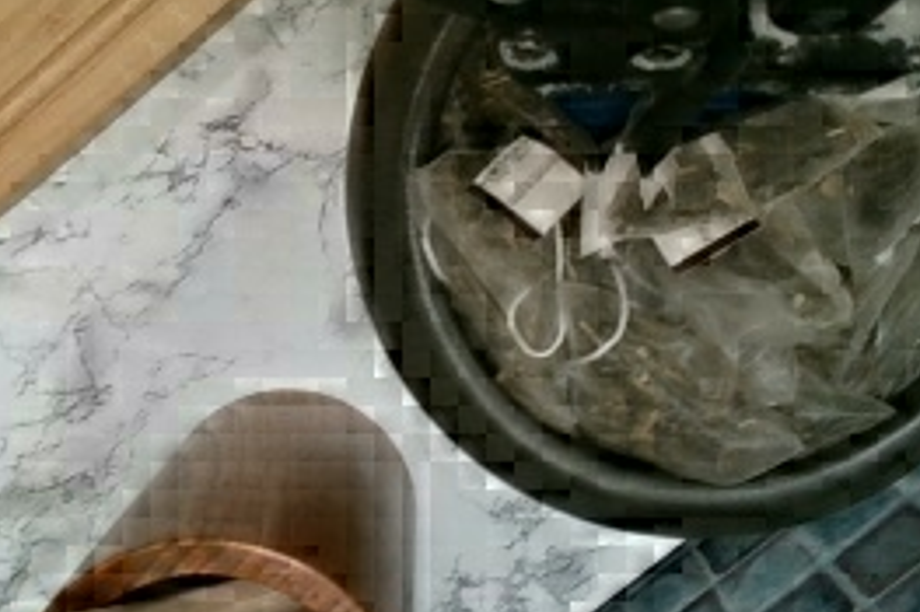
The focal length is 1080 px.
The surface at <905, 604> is 91 mm above the countertop.
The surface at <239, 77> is 0 mm above the countertop.
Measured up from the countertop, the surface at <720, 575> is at 17 mm.
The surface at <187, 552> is 145 mm above the countertop.
